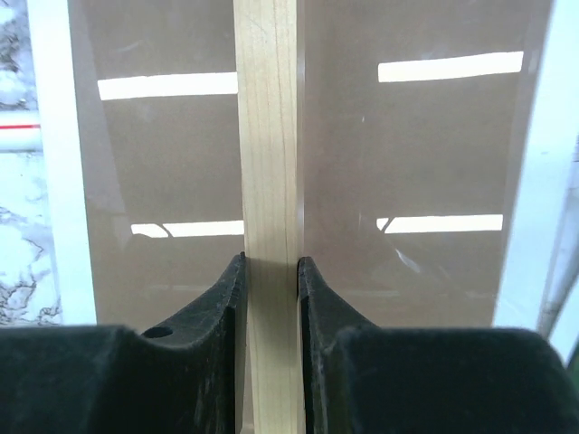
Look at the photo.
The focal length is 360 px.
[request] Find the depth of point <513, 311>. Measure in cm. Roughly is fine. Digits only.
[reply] 20
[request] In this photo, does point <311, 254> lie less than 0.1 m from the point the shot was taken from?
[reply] nope
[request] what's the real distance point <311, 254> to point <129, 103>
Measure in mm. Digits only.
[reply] 138
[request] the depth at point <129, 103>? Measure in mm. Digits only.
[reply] 204
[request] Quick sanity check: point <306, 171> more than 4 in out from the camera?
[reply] yep
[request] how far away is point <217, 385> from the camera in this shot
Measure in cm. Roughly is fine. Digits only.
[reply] 8
